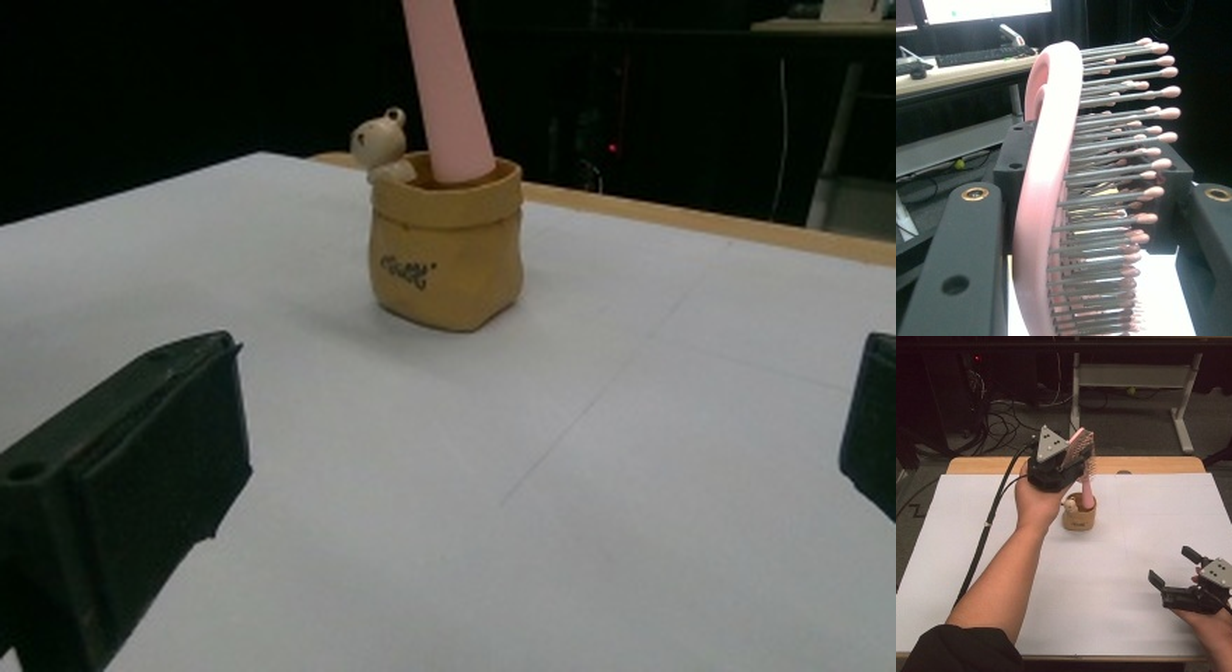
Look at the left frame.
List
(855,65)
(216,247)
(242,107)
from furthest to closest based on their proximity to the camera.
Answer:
(855,65) → (242,107) → (216,247)

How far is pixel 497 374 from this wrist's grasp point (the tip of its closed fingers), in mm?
176

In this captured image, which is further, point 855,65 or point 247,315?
point 855,65

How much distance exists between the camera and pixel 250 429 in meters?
0.26

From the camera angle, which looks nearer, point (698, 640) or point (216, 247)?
point (698, 640)

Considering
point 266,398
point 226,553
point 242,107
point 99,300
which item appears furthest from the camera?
point 242,107

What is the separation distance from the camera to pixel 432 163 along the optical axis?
1.012 feet

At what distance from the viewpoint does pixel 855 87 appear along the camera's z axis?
1.32 meters

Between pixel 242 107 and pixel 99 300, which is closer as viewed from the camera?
pixel 99 300

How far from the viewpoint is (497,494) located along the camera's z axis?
8.66 inches

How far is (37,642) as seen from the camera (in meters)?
0.06

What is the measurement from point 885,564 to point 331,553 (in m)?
0.18

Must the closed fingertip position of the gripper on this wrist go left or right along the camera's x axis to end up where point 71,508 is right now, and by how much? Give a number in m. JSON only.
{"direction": "left", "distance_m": 0.050}

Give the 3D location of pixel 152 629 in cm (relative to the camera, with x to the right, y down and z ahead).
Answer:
(-8.7, 8.7, 18.6)

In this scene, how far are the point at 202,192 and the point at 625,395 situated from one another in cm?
45.3

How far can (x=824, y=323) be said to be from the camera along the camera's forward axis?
0.30 meters

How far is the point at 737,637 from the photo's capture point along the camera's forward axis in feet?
0.54

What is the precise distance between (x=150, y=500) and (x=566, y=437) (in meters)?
0.20

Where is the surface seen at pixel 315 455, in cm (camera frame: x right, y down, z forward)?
(-5.2, 4.7, 24.7)

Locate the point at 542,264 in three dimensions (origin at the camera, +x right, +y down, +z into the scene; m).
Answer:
(0.061, -0.046, 0.389)

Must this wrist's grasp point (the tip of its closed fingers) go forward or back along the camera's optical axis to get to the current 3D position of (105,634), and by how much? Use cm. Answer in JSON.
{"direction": "back", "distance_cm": 5.1}

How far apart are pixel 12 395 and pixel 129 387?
28.8 centimetres

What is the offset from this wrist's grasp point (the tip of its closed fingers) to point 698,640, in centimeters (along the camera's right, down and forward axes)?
(5.3, 7.9, 5.4)

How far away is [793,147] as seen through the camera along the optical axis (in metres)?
1.47

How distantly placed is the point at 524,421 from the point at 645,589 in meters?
0.09

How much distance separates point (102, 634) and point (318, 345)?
0.867ft

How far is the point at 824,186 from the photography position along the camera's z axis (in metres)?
1.44
